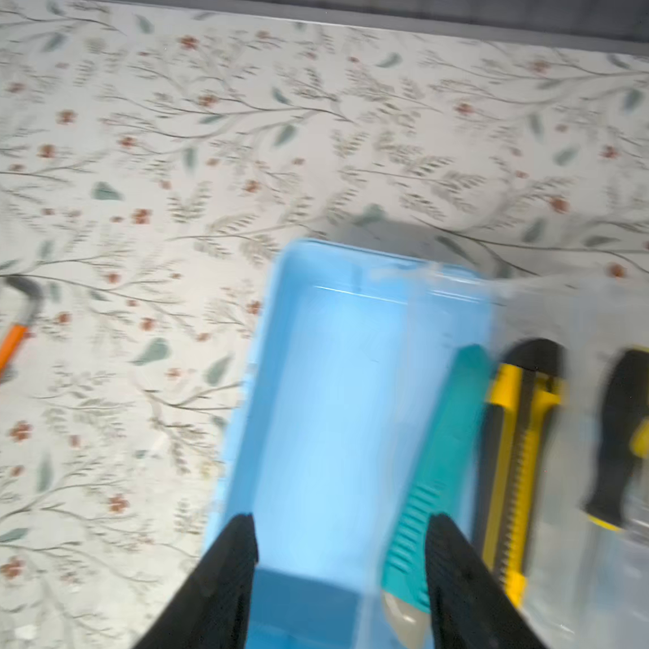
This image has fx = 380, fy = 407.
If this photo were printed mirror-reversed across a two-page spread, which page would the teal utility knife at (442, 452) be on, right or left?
left
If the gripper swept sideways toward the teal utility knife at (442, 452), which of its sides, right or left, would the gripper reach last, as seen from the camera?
right
